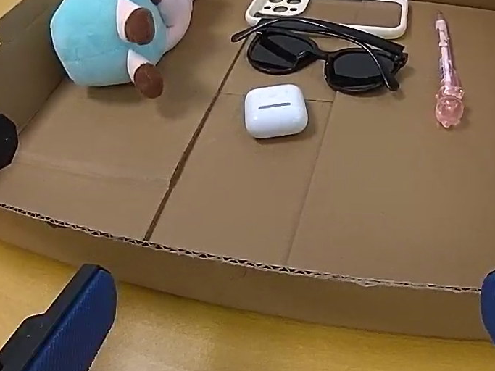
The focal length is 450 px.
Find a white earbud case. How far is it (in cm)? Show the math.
Position in the image: (274, 110)
Endpoints: (243, 116), (307, 106)
Size in the image = √((307 - 243)² + (116 - 106)²) = 65 px
Actual size ≈ 4.6 cm
Depth = focal length × actual size / size in the image = 450 × 4.6 / 65 = 31.8 cm
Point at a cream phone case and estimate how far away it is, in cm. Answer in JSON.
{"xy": [326, 7], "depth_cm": 43.4}
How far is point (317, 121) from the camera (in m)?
0.336
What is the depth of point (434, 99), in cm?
33.1
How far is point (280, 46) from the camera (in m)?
0.387
